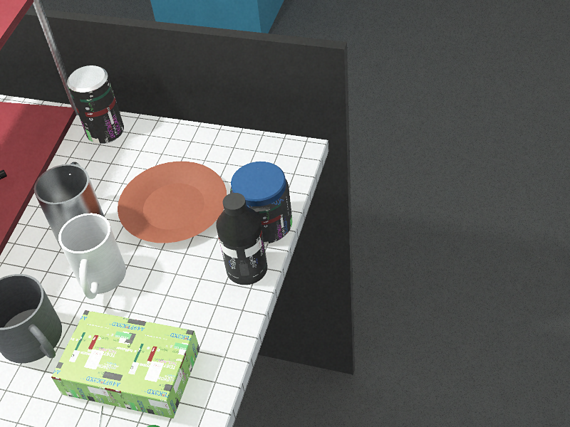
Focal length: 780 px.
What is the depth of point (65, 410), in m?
1.009
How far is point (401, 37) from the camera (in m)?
2.974
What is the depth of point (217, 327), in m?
1.074
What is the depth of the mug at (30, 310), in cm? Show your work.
Actual size ≈ 11.5 cm
Edge pixels: (30, 276), (30, 361)
Apparent size = 361 − 276 = 85 px
Depth = focal length × actual size / apparent size = 780 × 11.5 / 85 = 105.5 cm
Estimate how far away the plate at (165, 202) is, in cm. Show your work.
Actual size ≈ 17.0 cm
Edge pixels: (118, 215), (225, 188)
Apparent size = √((225 − 118)² + (215 − 188)²) = 110 px
Depth = focal length × actual size / apparent size = 780 × 17.0 / 110 = 120.5 cm
